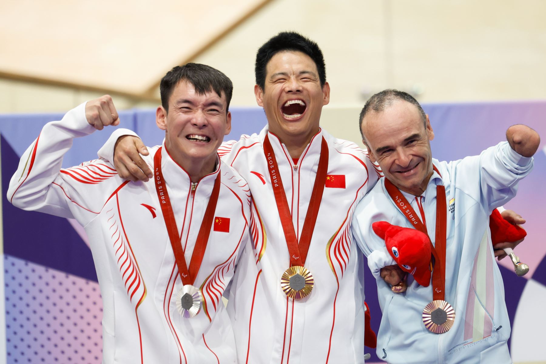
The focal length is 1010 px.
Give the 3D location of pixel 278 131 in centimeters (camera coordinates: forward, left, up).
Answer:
(529, -3, 26)

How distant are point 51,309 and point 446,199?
10.7ft

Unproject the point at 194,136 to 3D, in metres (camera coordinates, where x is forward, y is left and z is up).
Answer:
(4.67, 0.36, 0.21)

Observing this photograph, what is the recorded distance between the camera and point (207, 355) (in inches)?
179

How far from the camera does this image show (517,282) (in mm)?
6844

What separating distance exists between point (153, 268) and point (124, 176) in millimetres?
446

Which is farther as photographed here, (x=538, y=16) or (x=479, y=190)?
(x=538, y=16)

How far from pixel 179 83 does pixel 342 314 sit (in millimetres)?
1344

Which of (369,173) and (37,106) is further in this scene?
(37,106)

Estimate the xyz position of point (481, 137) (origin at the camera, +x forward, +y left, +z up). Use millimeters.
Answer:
(6840, -1414, 299)

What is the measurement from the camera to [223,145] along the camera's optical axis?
18.4ft

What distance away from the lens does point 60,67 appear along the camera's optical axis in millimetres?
12000

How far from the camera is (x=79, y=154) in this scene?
6840 mm

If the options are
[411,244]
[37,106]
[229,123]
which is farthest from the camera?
[37,106]

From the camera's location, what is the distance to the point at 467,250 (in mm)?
4539

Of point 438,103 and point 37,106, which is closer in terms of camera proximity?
point 438,103

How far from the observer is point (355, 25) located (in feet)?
42.3

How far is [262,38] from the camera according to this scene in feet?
41.4

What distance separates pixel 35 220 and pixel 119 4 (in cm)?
623

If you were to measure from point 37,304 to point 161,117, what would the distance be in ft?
8.14

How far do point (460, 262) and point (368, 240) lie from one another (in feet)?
1.42

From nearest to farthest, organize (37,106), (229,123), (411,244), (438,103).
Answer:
(411,244)
(229,123)
(438,103)
(37,106)

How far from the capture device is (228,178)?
502 centimetres
